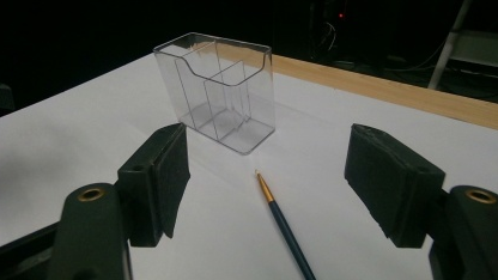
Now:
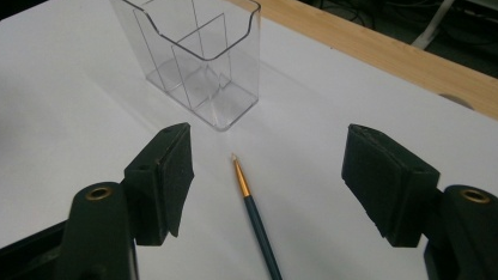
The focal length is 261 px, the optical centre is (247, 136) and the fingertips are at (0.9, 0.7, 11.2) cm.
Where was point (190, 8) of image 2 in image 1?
[216, 60]
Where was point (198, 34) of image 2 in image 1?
[223, 74]
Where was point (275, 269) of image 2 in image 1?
[305, 265]
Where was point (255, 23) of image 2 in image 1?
[268, 61]
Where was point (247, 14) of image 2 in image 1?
[261, 56]
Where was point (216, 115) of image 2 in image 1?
[239, 142]
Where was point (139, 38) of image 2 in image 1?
[177, 84]
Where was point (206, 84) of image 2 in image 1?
[230, 121]
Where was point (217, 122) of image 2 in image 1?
[240, 148]
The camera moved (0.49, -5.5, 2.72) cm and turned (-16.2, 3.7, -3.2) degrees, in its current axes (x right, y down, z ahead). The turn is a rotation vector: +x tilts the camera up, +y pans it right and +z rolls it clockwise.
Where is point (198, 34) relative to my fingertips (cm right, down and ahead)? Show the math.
Match in image 1: (223, 74)
Lens distortion: small
Corrected for the turn = (223, 74) rotated by (16.2, -3.7, 3.2) degrees = (208, -15)
Shift in y = -15 - 34 = -49 px
Pixels from centre = -15 - 136 = -151 px
Depth = (focal length · move down - pixels from centre · move ahead) / shift = (261 · (-5.5) - (-151) · 2.72) / (-49) = (-1435.5 - (-410.72)) / (-49) = -1024.78 / (-49) = 20.9 cm
Right of the camera = (x - centre x) · depth / focal length = (198 - 247) · 20.9 / 261 = -3.9 cm
Down from the camera = (y - centre y) · depth / focal length = (34 - 136) · 20.9 / 261 = -8.2 cm
Offset = (right, down, depth) - fingertips = (-3.9, -8.2, 20.9) - (0.9, 0.7, 11.2) = (-4.8, -8.9, 9.7) cm
Would closing now pinch that exact spot? no
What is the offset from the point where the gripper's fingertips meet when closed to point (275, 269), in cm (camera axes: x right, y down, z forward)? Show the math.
Match in image 1: (305, 265)
Lens distortion: small
Corrected for the turn = (305, 265) rotated by (16.2, -3.7, 3.2) degrees = (278, 184)
Shift in y = 184 - 269 = -85 px
Pixels from centre = 184 - 136 = 48 px
Depth = (focal length · move down - pixels from centre · move ahead) / shift = (261 · (-5.5) - 48 · 2.72) / (-85) = (-1435.5 - 130.56) / (-85) = -1566.06 / (-85) = 18.4 cm
Right of the camera ≈ 2.0 cm
Down from the camera ≈ 9.5 cm
Offset = (right, down, depth) - fingertips = (2.0, 9.5, 18.4) - (0.9, 0.7, 11.2) = (1.1, 8.8, 7.2) cm
Would closing now pinch that exact spot? no
